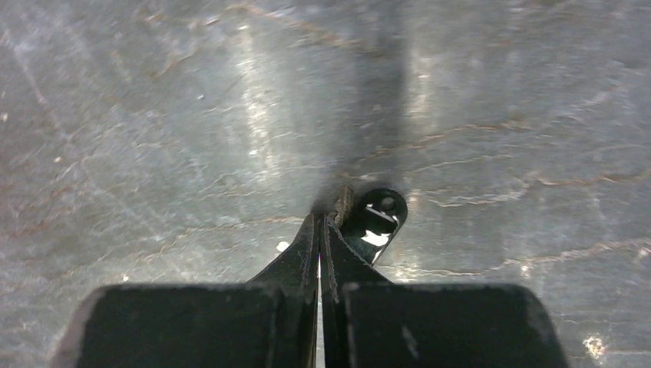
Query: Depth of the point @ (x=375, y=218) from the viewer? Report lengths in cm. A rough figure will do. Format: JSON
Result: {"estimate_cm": 14}
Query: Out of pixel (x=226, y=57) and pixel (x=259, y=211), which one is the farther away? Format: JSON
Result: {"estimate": "pixel (x=259, y=211)"}
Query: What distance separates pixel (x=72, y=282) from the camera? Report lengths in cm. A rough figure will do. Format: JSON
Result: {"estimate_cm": 19}
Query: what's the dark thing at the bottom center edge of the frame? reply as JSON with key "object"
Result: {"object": "gripper"}
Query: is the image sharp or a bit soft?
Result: a bit soft, grainy
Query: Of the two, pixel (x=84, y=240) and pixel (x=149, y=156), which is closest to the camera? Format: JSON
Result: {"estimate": "pixel (x=149, y=156)"}
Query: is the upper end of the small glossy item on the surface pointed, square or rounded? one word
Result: rounded
